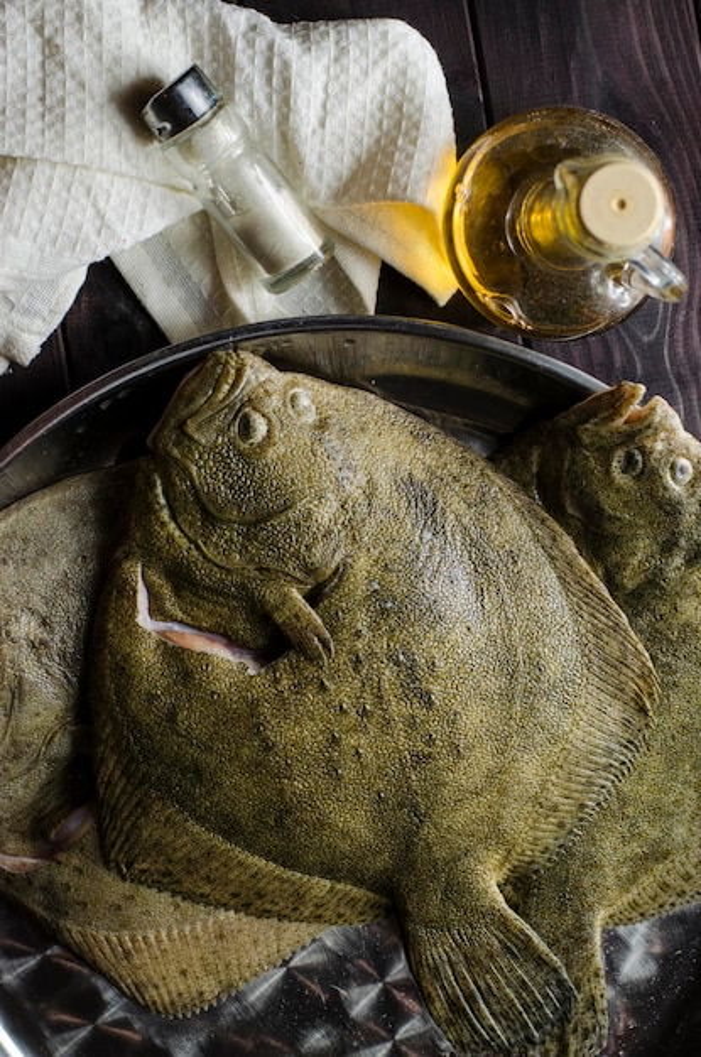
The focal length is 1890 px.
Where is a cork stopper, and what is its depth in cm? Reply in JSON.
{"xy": [622, 205], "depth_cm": 75.8}
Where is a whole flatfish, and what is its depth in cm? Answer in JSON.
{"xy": [358, 686], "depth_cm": 75.9}
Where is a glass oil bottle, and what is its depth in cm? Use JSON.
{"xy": [561, 223], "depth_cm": 78.2}
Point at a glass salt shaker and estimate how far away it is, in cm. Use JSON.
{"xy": [237, 181], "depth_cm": 81.9}
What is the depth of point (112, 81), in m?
0.811
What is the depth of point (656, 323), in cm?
91.0
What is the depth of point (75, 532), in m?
0.784
